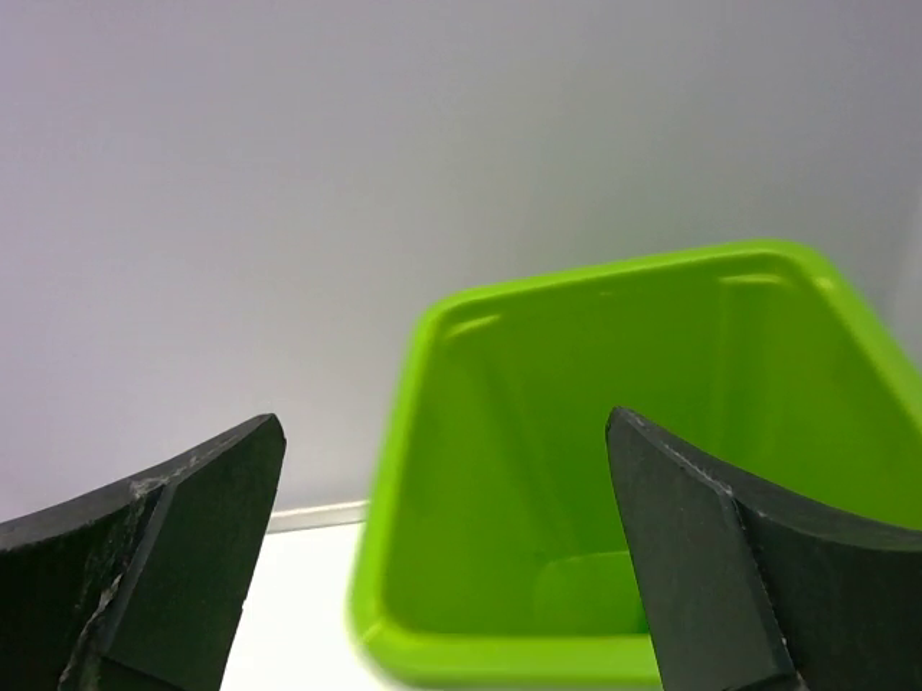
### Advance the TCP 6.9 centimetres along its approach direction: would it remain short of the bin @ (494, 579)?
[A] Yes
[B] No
B

